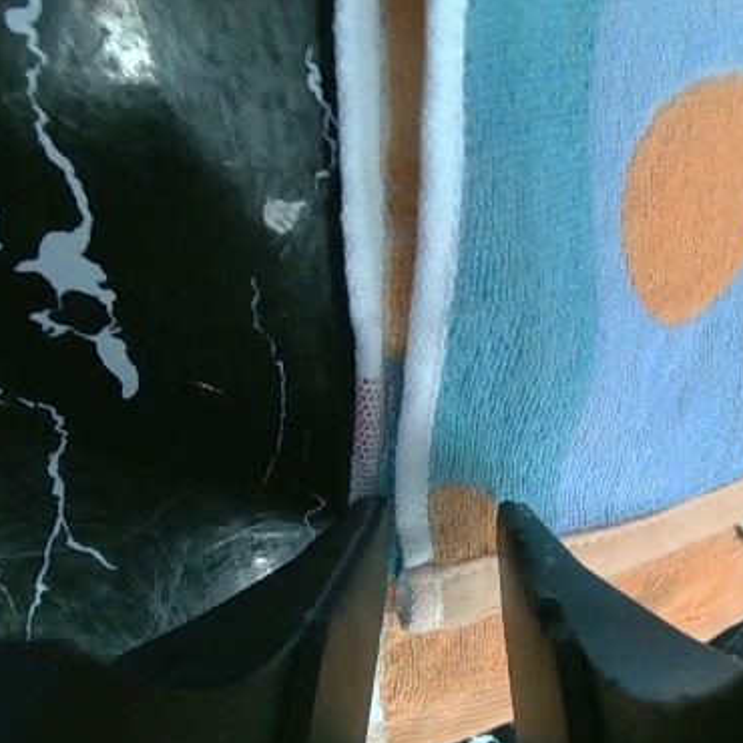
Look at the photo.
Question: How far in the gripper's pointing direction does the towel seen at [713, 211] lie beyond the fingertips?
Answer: 48 millimetres

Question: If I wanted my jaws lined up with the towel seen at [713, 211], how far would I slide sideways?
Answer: right 54 millimetres

